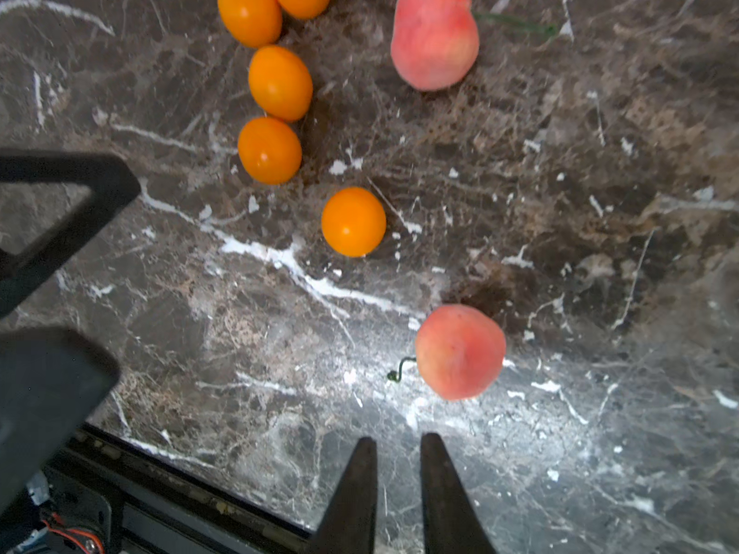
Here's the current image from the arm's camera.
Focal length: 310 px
Q: Is the pink fruit at (435, 43) left or right of the gripper, and by how much?
A: For the pink fruit at (435, 43): 1.4 centimetres to the right.
Q: How much distance separates the camera from the pink fruit at (435, 43)?
A: Roughly 12.9 centimetres from the viewpoint.
